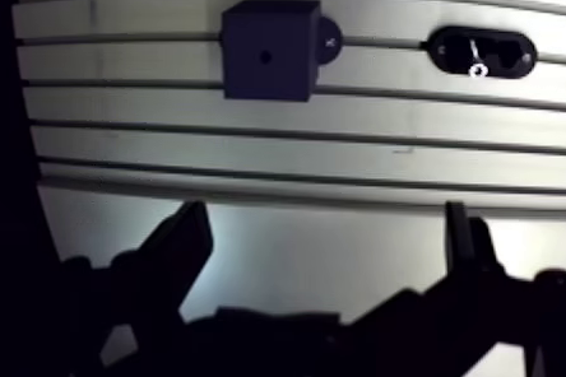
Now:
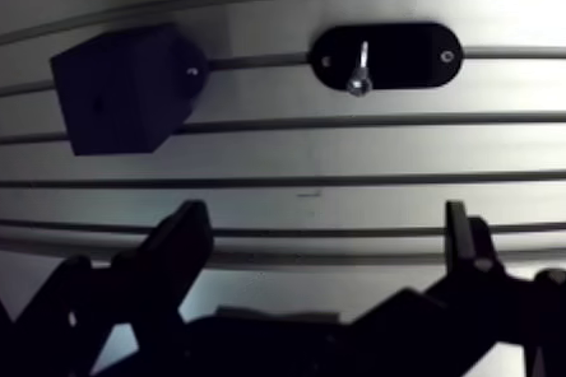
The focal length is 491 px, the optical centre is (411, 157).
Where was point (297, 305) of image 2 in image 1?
[370, 245]
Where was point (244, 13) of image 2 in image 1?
[379, 4]
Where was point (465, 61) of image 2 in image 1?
[538, 63]
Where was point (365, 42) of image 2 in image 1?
[472, 40]
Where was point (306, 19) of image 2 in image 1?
[428, 17]
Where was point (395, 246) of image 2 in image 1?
[459, 198]
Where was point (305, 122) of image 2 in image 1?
[409, 94]
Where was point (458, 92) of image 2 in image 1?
[527, 84]
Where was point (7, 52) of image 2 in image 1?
[131, 2]
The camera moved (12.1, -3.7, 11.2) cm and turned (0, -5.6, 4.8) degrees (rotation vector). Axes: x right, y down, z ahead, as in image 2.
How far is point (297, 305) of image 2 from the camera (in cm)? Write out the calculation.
Same point in image 1: (370, 245)
Lens distortion: too large to triangulate
Depth ≈ 42.9 cm
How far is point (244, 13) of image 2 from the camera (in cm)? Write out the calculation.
Same point in image 1: (379, 4)
Lens distortion: too large to triangulate
Depth ≈ 32.4 cm
